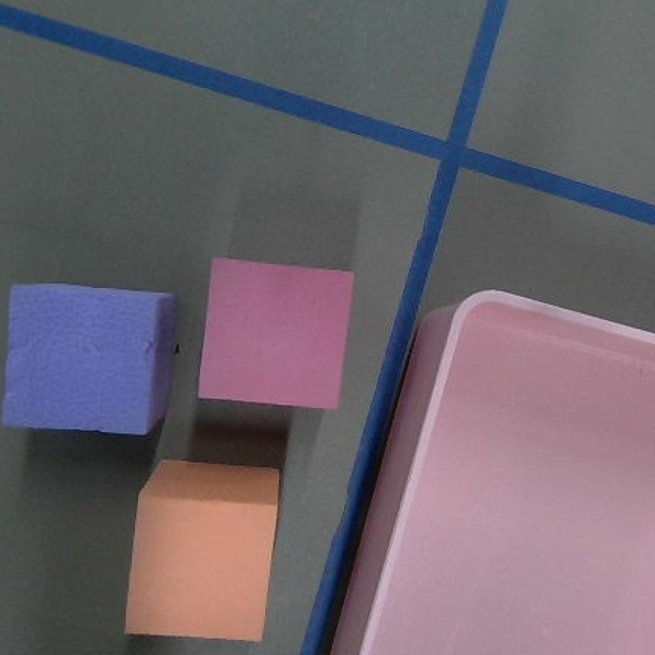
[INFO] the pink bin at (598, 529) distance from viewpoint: 15 in
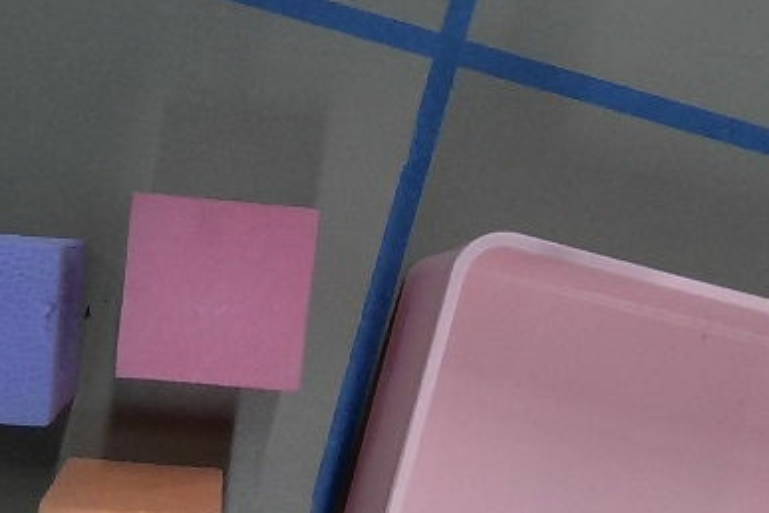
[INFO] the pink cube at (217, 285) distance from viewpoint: 12 in
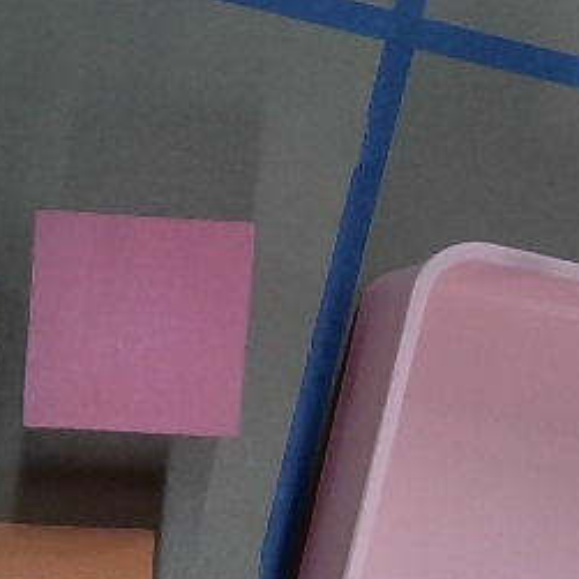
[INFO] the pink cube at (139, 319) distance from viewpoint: 11 in
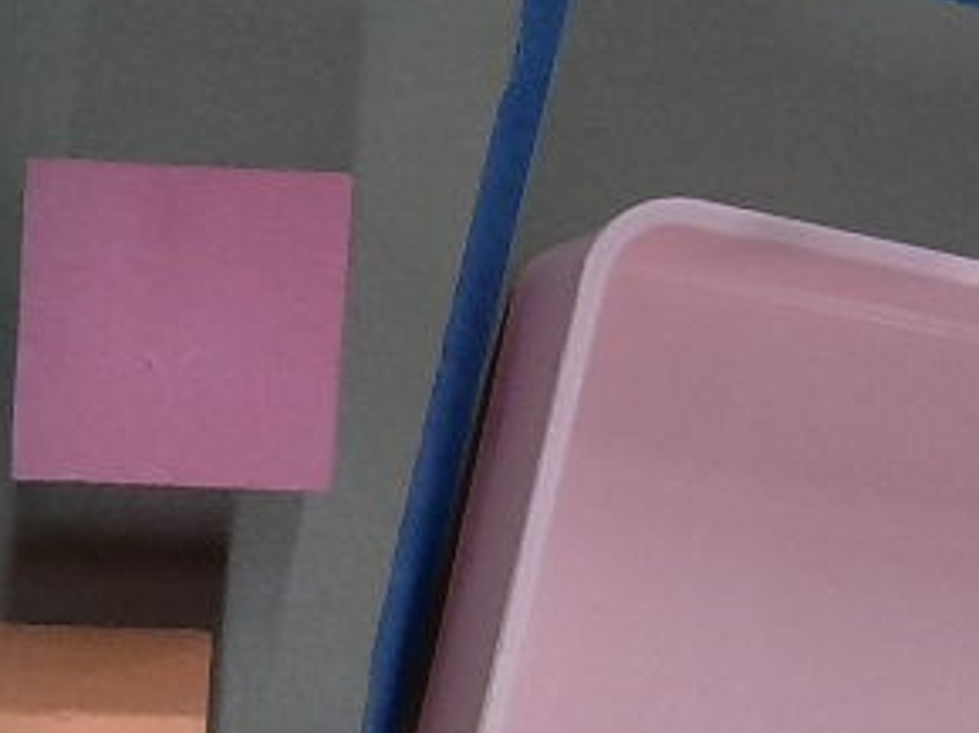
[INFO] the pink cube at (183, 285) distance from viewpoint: 11 in
